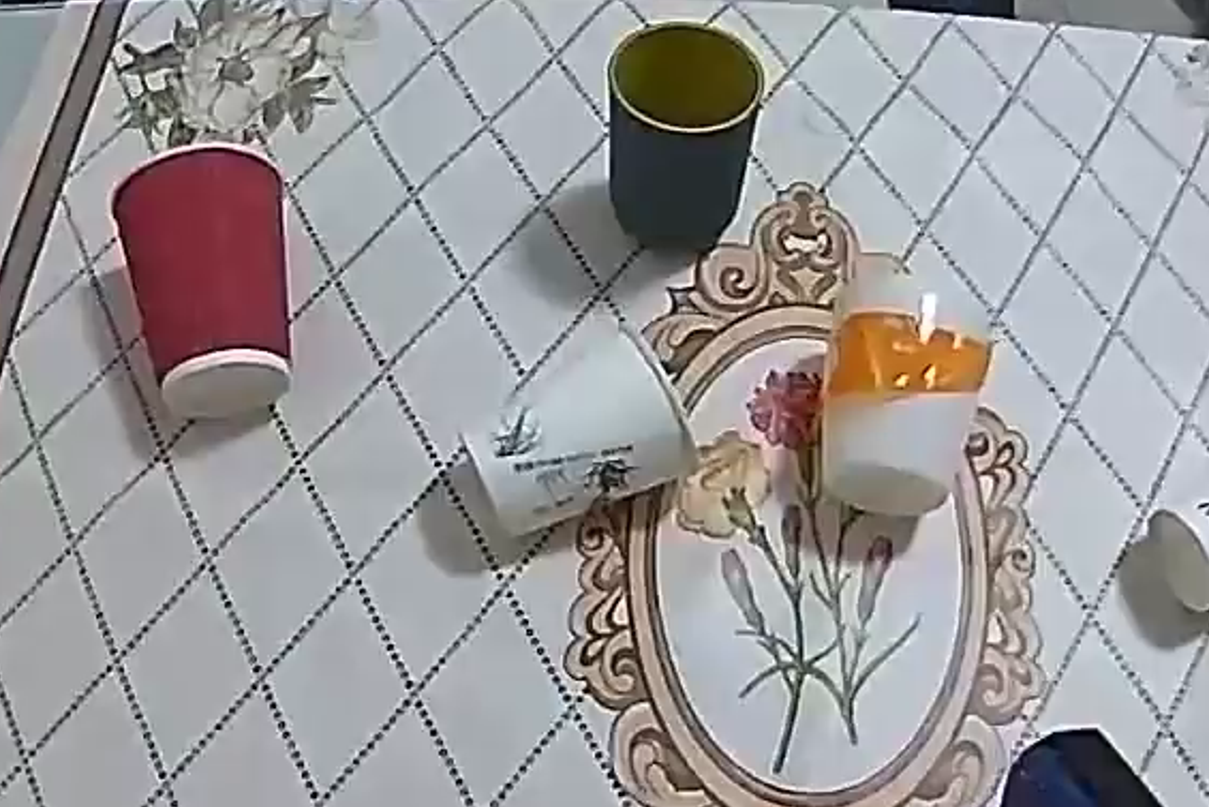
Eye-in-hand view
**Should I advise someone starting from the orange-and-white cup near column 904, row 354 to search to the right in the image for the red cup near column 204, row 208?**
No

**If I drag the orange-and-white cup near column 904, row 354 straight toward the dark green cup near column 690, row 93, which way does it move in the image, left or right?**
Left

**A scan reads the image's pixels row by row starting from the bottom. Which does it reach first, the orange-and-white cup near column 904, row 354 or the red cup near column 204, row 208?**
The orange-and-white cup

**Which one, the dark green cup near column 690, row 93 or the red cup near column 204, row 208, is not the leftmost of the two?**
The dark green cup

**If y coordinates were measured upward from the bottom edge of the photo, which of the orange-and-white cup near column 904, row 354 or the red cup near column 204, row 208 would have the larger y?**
The red cup

